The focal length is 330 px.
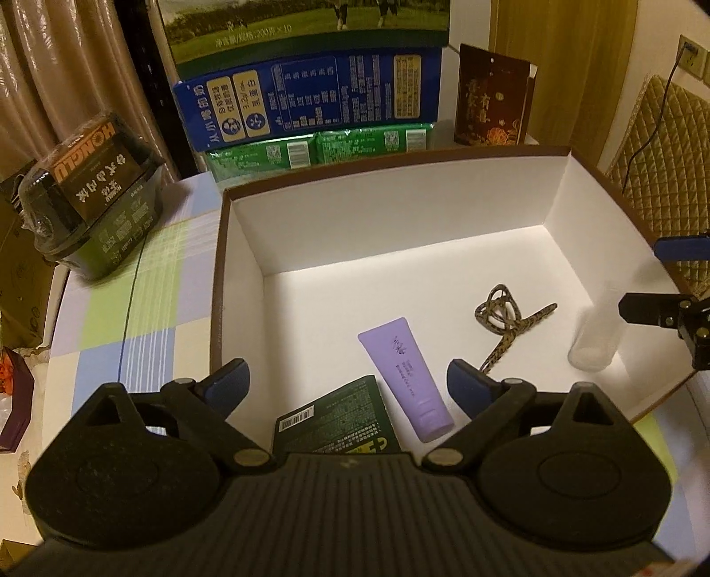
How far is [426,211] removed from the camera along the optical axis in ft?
1.018

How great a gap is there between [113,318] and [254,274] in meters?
0.203

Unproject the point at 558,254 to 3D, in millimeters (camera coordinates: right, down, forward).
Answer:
(245, -32, 331)

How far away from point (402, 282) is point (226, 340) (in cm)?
19.2

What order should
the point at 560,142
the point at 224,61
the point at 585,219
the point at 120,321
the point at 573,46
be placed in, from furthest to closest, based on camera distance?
the point at 560,142 → the point at 573,46 → the point at 120,321 → the point at 585,219 → the point at 224,61

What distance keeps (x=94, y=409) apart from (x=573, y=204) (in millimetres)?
407

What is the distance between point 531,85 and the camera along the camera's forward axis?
343mm

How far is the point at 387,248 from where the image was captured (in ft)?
1.122

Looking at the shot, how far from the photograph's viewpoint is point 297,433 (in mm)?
224

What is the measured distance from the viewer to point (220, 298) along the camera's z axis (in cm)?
19.6

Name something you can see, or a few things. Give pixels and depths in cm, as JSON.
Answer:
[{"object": "dark green packet", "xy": [339, 421], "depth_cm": 21.6}]

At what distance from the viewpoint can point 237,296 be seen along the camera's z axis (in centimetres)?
23.1

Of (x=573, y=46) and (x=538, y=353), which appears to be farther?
(x=573, y=46)

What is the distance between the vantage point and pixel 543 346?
0.884ft

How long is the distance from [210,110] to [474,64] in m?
0.345

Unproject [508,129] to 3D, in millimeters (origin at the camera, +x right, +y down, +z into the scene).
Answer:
(232, -223, 404)

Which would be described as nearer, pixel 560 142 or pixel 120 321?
pixel 120 321

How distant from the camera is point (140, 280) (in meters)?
0.357
